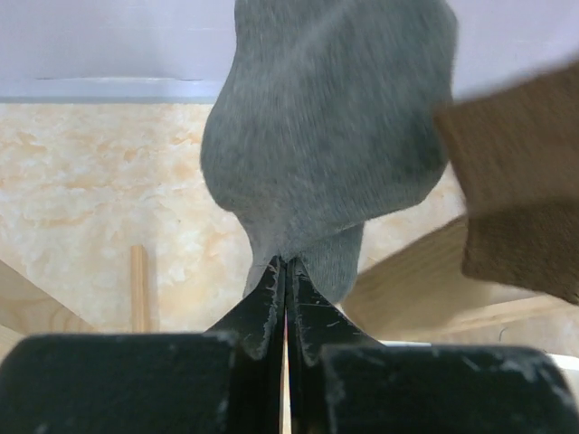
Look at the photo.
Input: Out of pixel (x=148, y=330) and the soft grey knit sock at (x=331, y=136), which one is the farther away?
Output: pixel (x=148, y=330)
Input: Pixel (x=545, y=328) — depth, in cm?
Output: 43.7 cm
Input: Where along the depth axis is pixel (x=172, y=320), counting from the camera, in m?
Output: 0.403 m
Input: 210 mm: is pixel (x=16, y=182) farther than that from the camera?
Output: yes
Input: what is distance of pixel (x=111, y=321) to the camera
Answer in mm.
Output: 396 mm
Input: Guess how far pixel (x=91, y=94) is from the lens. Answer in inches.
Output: 21.4 in
